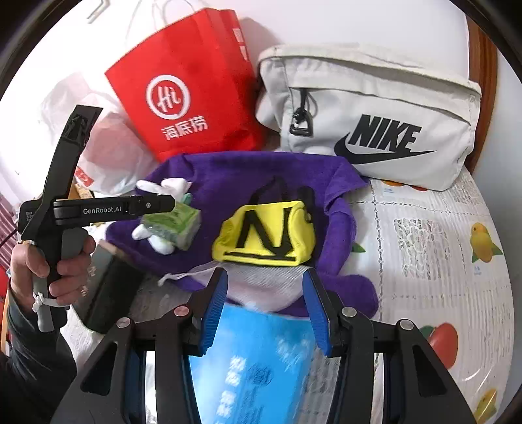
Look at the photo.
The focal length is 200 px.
### If I flick the white Nike bag at (401, 119) sideways toward whichever left-or-right border of the image is farthest, does it go right or left?
a: right b: left
b

### Someone sharing the camera's viewpoint is told to glance toward the white Nike bag at (401, 119). With 12 o'clock straight ahead, should they glance nearer 9 o'clock or 3 o'clock?
a: 3 o'clock b: 9 o'clock
a

